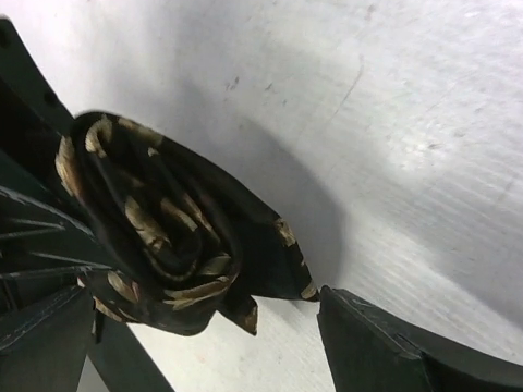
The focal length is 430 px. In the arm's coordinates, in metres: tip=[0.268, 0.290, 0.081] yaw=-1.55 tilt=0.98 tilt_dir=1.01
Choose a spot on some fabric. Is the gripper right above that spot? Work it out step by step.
Fabric: at (195, 244)
Spot straight below the gripper: (239, 264)
Offset right in the picture ≈ -0.012 m
Offset up in the picture ≈ 0.006 m
Picture right, in the arm's axes = (cos(yaw), sin(yaw)) = (cos(-1.55), sin(-1.55)) = (0.021, -1.000)
Picture up, in the arm's axes = (-sin(yaw), cos(yaw)) = (1.000, 0.021)
Move = offset right × picture right + offset up × picture up = -0.012 × (0.021, -1.000) + 0.006 × (1.000, 0.021) = (0.006, 0.012) m
Target = tip + move = (0.268, 0.290) + (0.006, 0.012) = (0.274, 0.302) m
Distance to move = √(0.006² + 0.012²) = 0.013 m
Lined up (within 0.02 m)? 0.013 < 0.02, so yes
